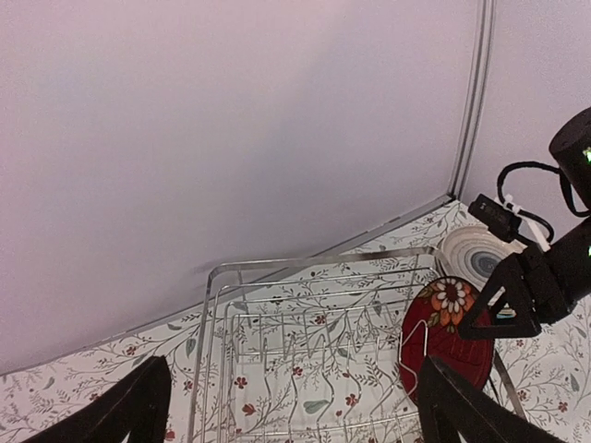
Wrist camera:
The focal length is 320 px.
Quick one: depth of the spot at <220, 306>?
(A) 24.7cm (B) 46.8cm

B

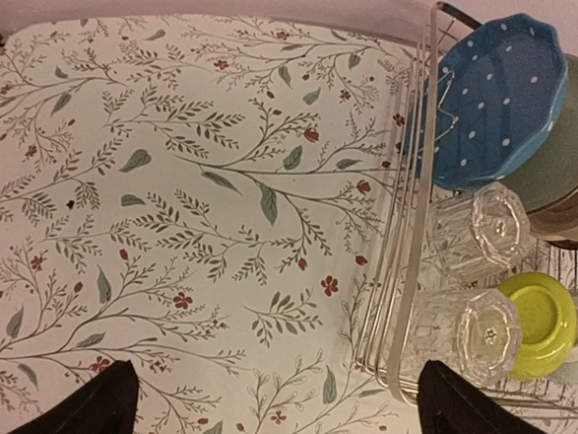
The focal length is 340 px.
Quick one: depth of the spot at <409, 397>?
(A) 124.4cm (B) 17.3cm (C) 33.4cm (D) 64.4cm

B

